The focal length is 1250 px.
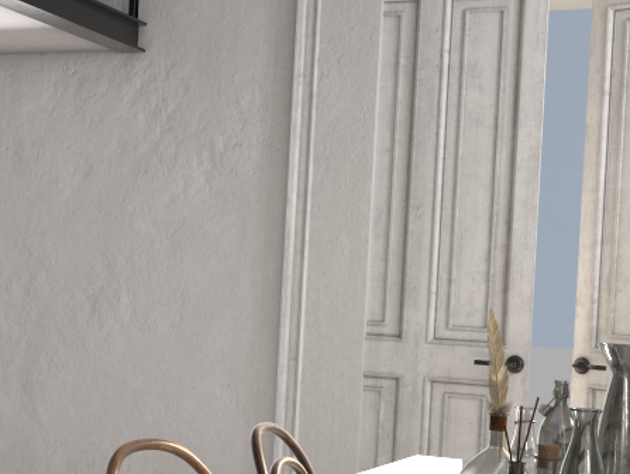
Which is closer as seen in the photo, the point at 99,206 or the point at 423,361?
the point at 423,361

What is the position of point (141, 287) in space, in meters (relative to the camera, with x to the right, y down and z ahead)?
(-0.89, 0.26, 6.37)

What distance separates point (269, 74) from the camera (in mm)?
6175

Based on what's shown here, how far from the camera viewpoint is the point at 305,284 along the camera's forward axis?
602 centimetres

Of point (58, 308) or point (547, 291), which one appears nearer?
point (58, 308)

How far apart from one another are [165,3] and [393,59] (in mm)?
1264

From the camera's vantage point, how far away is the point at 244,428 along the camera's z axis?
6098mm

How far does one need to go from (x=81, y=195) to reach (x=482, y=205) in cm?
213

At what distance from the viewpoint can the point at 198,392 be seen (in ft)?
20.4

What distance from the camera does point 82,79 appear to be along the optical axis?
21.6ft

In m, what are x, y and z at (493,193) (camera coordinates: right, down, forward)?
(0.82, -0.19, 5.75)

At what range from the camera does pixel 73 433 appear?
646cm

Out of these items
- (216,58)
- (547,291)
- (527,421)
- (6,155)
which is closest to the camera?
(527,421)

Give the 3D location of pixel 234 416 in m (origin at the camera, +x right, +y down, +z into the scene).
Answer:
(-0.40, 0.89, 6.12)

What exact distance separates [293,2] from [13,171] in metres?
1.79

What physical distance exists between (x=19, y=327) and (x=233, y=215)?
1385 millimetres

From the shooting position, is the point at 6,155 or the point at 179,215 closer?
the point at 179,215

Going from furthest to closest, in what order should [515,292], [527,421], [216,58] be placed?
[216,58] > [515,292] > [527,421]

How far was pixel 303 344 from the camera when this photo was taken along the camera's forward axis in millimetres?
6012

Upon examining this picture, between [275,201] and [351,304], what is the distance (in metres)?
0.64

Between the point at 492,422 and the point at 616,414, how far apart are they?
318 mm

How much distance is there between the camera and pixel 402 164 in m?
5.93

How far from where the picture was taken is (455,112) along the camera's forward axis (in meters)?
5.85
